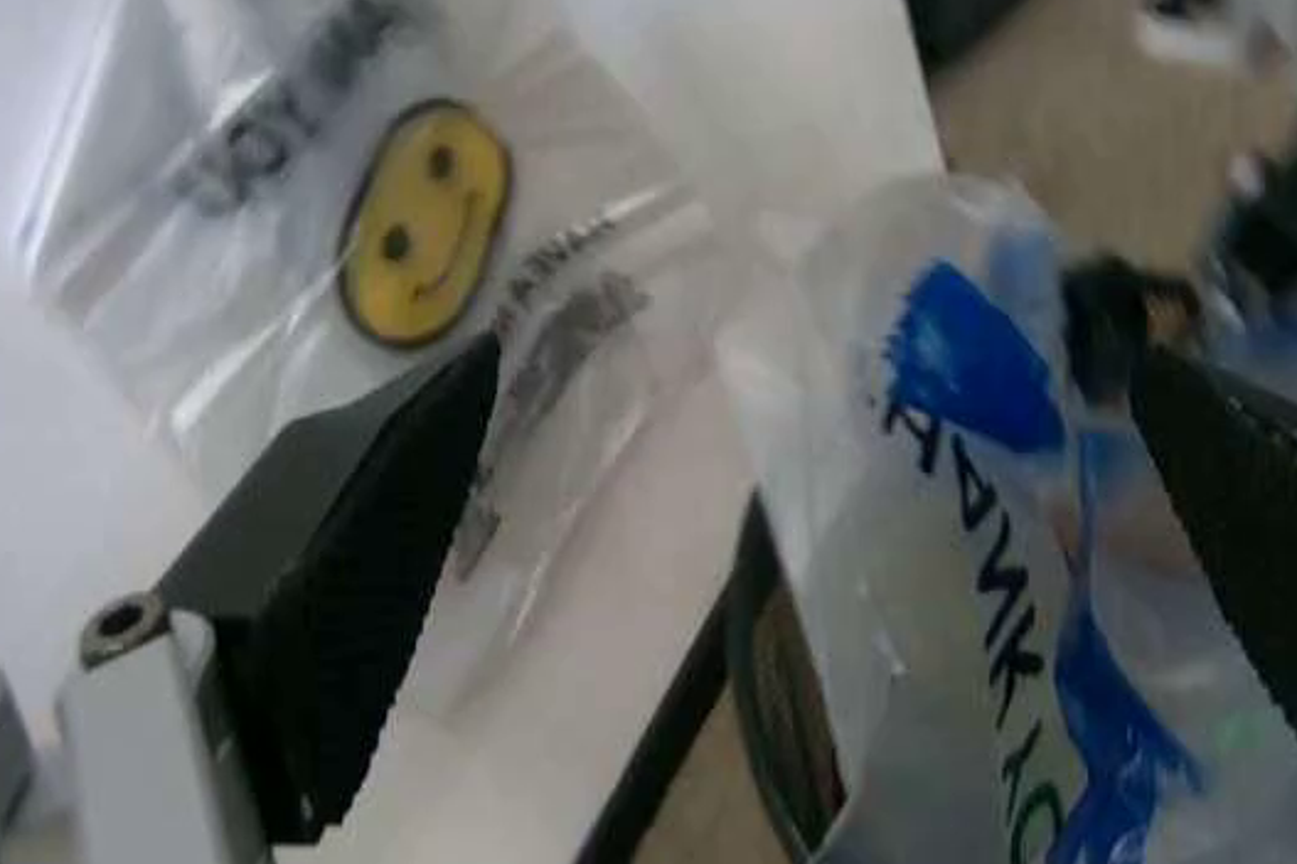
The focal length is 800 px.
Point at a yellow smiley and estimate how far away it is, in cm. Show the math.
Location: (434, 195)
Edges: (355, 201), (488, 246)
Size in the image = sqrt((488 - 355)**2 + (246 - 201)**2) = 140 px
Physical size ~ 7.8 cm
Distance = focal length * physical size / size in the image = 800 * 7.8 / 140 = 44.6 cm
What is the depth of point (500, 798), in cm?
56.9
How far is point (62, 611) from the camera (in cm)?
38.8
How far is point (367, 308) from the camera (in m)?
0.428
